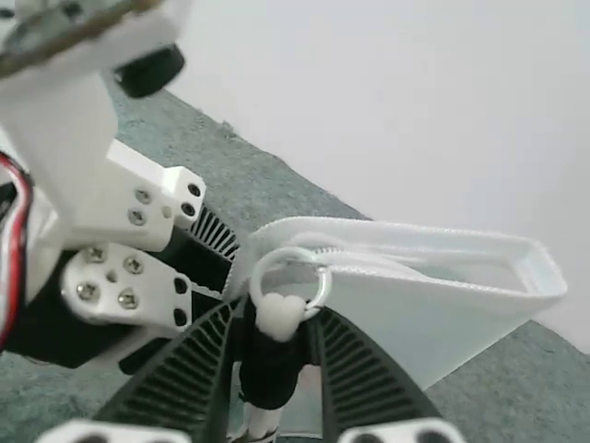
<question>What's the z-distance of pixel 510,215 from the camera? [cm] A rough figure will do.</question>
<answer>48</answer>
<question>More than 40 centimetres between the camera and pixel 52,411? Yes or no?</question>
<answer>no</answer>
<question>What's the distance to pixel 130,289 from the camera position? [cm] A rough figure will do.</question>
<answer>13</answer>
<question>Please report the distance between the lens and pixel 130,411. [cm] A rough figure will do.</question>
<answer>8</answer>
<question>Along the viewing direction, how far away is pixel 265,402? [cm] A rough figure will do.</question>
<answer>13</answer>
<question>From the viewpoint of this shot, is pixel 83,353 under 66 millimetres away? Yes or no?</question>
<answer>no</answer>
